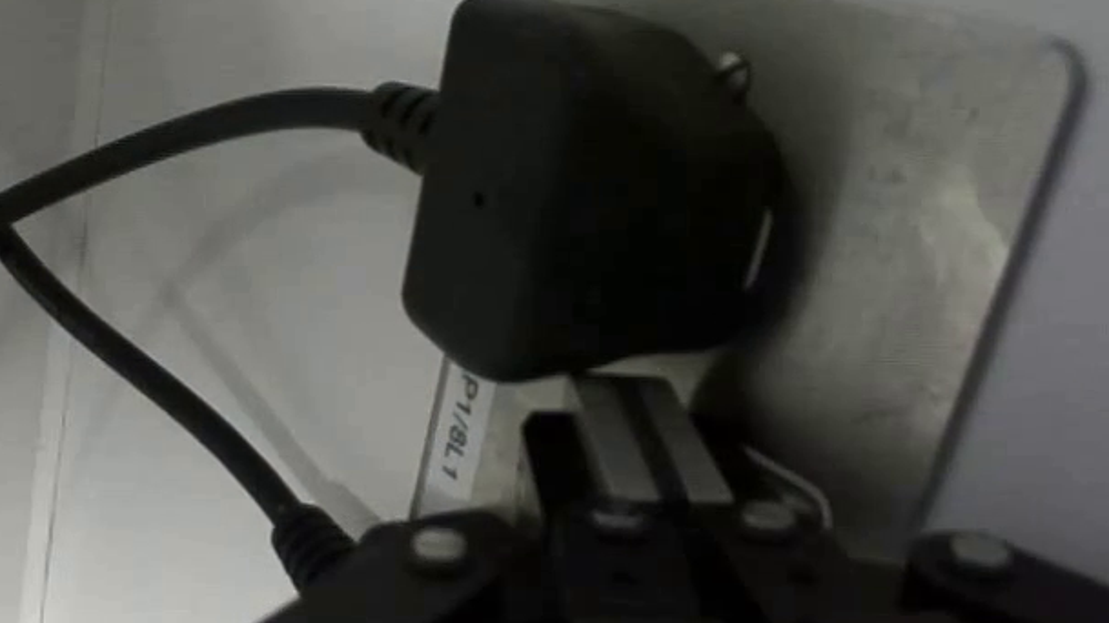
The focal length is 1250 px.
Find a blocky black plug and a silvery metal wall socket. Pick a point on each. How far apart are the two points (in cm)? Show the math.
Blocky black plug: pixel (601, 179), depth ≈ 14.9 cm
Silvery metal wall socket: pixel (909, 97), depth ≈ 13.9 cm
Gap in the image plane ≈ 3.3 cm
Depth gap = 14.9 - 13.9 = 1.0 cm
Total distance = √(gap in the image plane² + depth gap²) = √(3.3² + 1.0²) = 3.4 cm
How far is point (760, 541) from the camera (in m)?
0.124
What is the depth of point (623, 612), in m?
0.107
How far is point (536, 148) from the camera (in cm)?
15.2
